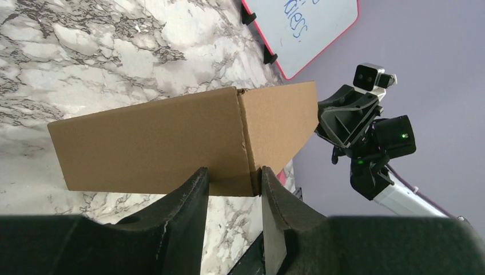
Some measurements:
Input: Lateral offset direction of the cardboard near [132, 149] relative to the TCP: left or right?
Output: left
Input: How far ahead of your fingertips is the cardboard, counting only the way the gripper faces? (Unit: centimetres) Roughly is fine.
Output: 3
